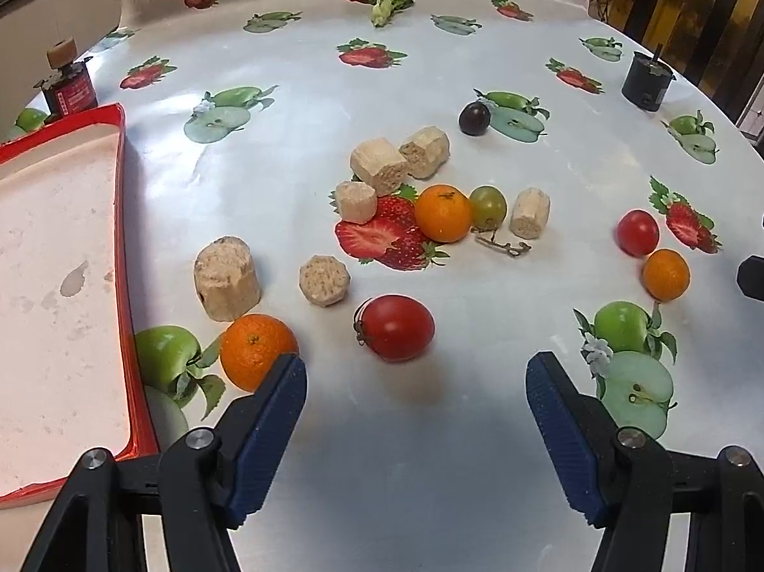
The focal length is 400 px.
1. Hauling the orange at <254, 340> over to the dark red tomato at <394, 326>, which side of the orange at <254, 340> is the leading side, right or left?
right
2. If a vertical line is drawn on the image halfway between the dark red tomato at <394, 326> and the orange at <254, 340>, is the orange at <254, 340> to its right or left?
left
